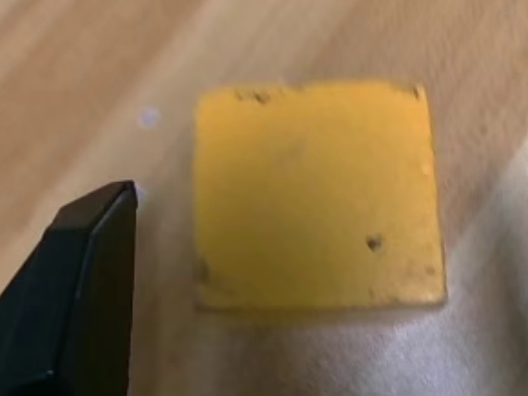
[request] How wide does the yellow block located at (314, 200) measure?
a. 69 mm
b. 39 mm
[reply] b
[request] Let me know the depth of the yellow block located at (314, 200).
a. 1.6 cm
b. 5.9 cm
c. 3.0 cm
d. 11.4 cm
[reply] d
